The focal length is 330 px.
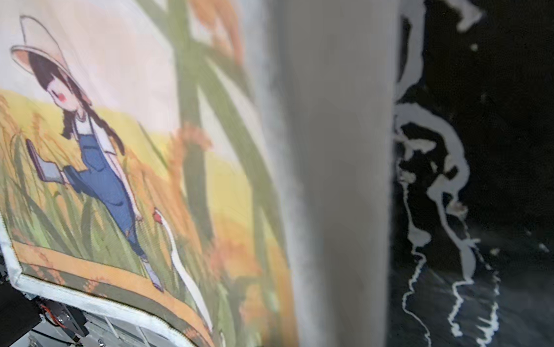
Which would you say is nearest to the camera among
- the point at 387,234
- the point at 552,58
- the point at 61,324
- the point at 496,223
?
the point at 552,58

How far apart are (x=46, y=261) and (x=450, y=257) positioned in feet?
1.009

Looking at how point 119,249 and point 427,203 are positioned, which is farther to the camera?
point 119,249

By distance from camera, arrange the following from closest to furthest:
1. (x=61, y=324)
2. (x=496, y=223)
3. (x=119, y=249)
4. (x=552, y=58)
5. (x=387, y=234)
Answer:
(x=552, y=58), (x=496, y=223), (x=387, y=234), (x=119, y=249), (x=61, y=324)

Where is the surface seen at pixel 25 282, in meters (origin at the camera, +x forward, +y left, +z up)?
(0.354, 0.246, -0.101)

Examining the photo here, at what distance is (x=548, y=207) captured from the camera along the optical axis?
0.077 m

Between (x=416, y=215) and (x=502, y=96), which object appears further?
(x=416, y=215)

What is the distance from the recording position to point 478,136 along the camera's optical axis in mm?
79

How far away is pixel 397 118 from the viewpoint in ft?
0.295

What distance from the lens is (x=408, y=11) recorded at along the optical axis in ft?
0.252

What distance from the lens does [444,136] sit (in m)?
0.085

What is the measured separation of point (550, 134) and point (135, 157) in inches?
5.52

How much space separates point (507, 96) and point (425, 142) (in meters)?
0.022

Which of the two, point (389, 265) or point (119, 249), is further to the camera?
point (119, 249)

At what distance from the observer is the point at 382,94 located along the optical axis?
8.8cm

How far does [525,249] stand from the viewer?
0.277 feet

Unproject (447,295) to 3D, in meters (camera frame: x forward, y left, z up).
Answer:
(0.106, -0.058, -0.039)

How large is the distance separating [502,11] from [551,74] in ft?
0.055

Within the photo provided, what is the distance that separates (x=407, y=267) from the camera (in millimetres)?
111

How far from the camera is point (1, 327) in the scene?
399 millimetres

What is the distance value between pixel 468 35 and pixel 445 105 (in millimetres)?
16

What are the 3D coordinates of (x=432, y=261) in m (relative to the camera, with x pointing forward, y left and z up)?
(0.104, -0.052, -0.027)
